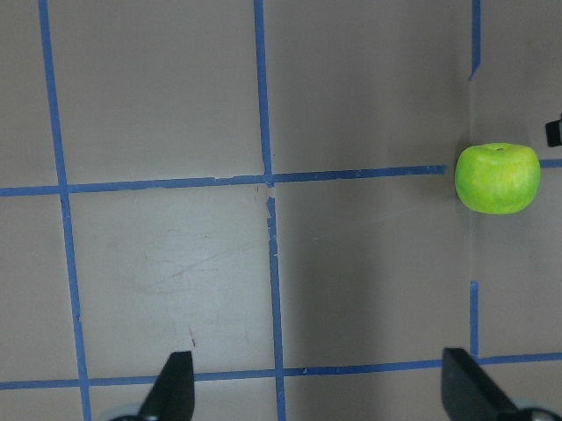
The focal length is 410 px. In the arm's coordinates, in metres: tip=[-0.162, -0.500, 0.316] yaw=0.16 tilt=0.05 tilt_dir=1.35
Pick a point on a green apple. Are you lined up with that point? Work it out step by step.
Green apple: pixel (496, 174)
Where the gripper would land: (291, 242)
Gap right in the image ≈ 0.202 m
Gap up in the image ≈ 0.074 m
Image right, in the arm's axes = (cos(yaw), sin(yaw)) = (cos(0.16), sin(0.16)) = (0.987, 0.159)
Image up, in the arm's axes = (-sin(yaw), cos(yaw)) = (-0.159, 0.987)
Move = gap right * image right + gap up * image up = 0.202 * (0.987, 0.159) + 0.074 * (-0.159, 0.987) = (0.188, 0.105) m
Target = tip + move = (-0.162, -0.500) + (0.188, 0.105) = (0.026, -0.395) m
Length of the move = sqrt(0.188^2 + 0.105^2) = 0.215 m
Lined up (within 0.02 m)? 0.215 >= 0.02, so no
